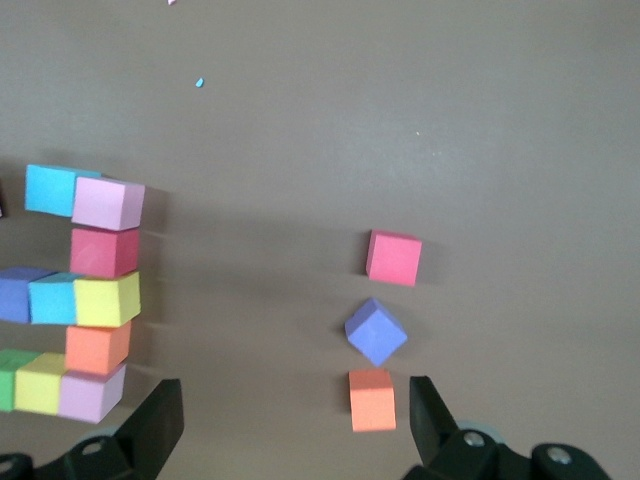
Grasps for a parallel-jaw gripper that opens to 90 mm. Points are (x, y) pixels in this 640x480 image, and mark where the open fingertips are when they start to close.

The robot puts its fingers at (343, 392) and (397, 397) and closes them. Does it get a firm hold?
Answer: Yes

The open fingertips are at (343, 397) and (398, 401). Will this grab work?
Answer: Yes

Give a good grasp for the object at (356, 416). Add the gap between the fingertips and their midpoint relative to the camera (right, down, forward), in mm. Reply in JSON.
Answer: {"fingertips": [[344, 400], [398, 396]], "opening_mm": 79, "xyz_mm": [71, 226, 557]}

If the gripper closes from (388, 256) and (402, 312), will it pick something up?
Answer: No

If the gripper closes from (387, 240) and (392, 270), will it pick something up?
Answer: No

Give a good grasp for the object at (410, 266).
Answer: [[362, 251], [420, 260]]

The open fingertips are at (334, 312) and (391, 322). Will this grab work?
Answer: No

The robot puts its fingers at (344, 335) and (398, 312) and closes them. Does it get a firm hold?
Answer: Yes

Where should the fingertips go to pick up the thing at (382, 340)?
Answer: [[352, 349], [398, 307]]

